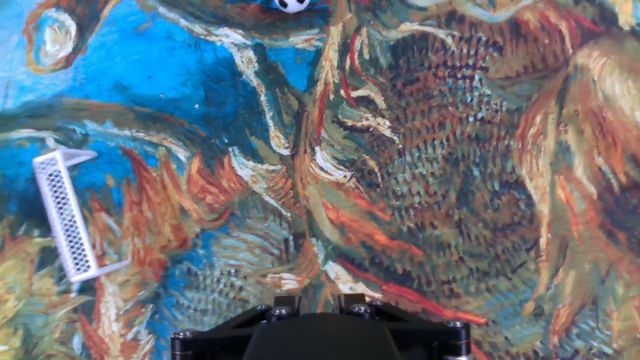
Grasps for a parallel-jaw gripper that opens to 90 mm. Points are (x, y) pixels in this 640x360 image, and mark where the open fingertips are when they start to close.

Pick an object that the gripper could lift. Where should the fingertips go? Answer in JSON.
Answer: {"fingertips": [[43, 221], [114, 210]]}

